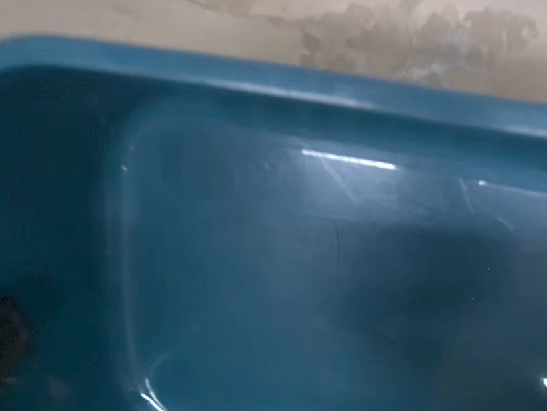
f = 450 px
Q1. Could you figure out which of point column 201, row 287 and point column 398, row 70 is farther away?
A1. point column 398, row 70

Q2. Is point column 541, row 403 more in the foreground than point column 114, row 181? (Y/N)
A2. Y

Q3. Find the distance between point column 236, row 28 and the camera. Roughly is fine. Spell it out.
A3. twelve inches

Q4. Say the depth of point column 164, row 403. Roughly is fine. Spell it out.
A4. eight inches

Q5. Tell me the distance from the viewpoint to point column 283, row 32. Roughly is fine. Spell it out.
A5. eleven inches

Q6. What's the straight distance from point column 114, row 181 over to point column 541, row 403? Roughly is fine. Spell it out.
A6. seven inches

